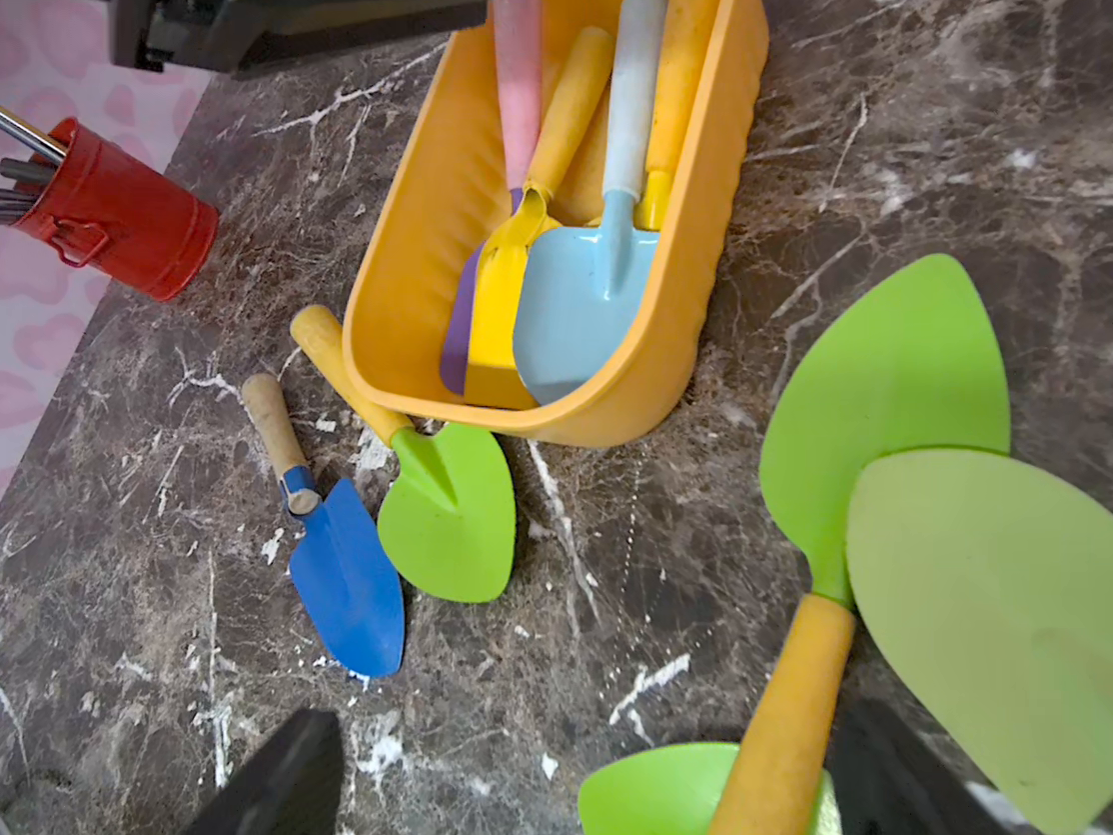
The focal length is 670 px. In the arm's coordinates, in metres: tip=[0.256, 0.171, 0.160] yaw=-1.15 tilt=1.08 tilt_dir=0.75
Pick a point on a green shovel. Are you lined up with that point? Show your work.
Green shovel: at (764, 782)
Going straight down, the gripper lands at: (802, 767)
Offset right in the picture ~ -0.010 m
Offset up in the picture ~ -0.003 m
Picture right, in the arm's axes = (cos(yaw), sin(yaw)) = (cos(-1.15), sin(-1.15)) = (0.408, -0.913)
Picture up, in the arm's axes = (-sin(yaw), cos(yaw)) = (0.913, 0.408)
Move = offset right * picture right + offset up * picture up = -0.010 * (0.408, -0.913) + (-0.003) * (0.913, 0.408) = (-0.007, 0.008) m
New position = tip + move = (0.256, 0.171) + (-0.007, 0.008) = (0.249, 0.179) m
Length of the move = sqrt((-0.007)**2 + 0.008**2) = 0.011 m
Lined up (within 0.02 m)? 0.011 < 0.02, so yes
